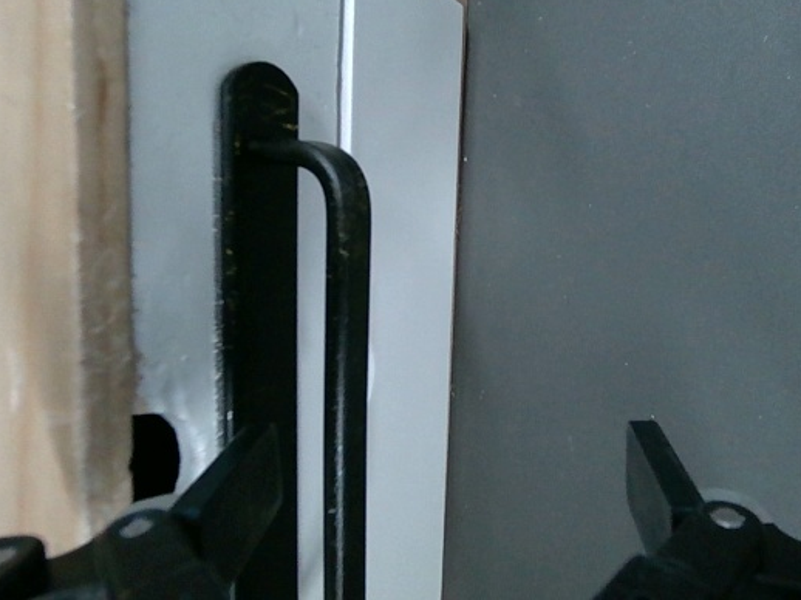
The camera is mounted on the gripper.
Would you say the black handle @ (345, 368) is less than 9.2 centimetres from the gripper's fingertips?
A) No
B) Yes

B

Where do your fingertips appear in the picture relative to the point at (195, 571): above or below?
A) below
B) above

B

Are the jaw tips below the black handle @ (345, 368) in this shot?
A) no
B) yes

B

